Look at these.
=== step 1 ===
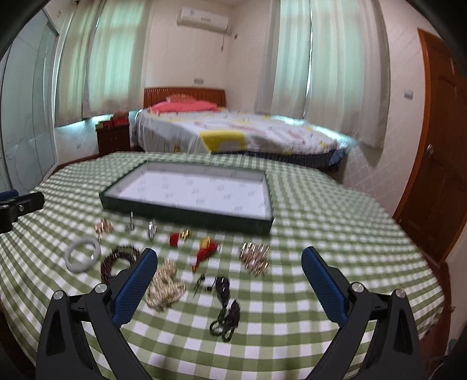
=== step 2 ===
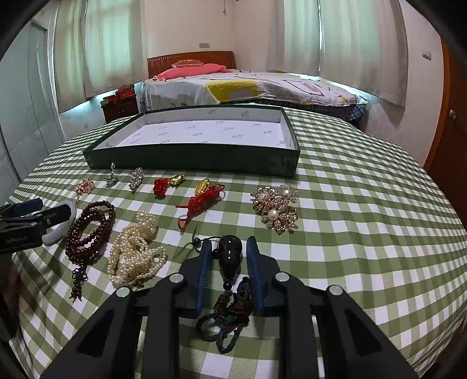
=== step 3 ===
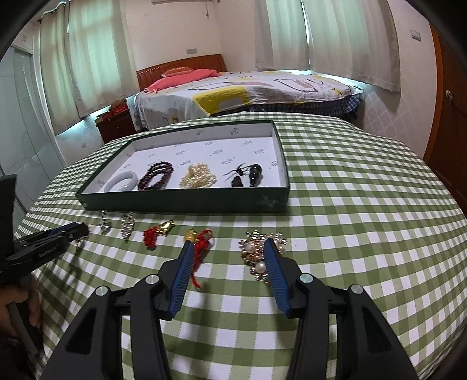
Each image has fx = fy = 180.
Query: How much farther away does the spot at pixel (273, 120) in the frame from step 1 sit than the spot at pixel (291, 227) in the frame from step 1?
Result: It's 137.4cm deeper.
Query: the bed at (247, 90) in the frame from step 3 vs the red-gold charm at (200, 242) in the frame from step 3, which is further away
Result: Farther: the bed
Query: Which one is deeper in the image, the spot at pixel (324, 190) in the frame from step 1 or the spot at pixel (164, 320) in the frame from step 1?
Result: The spot at pixel (324, 190) in the frame from step 1 is more distant.
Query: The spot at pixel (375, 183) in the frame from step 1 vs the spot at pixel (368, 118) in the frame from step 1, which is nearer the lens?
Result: I'd say the spot at pixel (368, 118) in the frame from step 1.
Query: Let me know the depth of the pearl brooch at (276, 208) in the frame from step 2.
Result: I'd estimate 14.4cm.
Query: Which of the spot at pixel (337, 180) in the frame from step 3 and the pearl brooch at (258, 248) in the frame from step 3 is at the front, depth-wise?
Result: The pearl brooch at (258, 248) in the frame from step 3 is closer.
